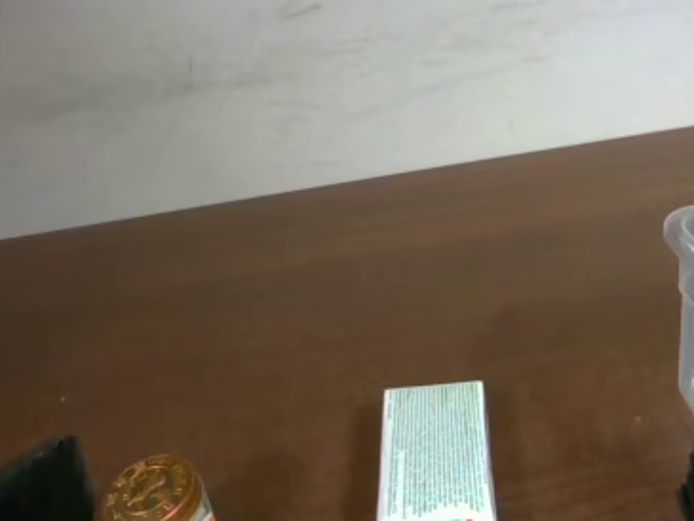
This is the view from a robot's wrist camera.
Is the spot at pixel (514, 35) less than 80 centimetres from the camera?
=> Yes
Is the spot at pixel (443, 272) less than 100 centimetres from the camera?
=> Yes
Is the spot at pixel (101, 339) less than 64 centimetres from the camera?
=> Yes
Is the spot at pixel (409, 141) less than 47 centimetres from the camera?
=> No
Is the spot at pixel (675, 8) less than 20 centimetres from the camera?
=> No
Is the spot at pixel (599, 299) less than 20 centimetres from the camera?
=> No
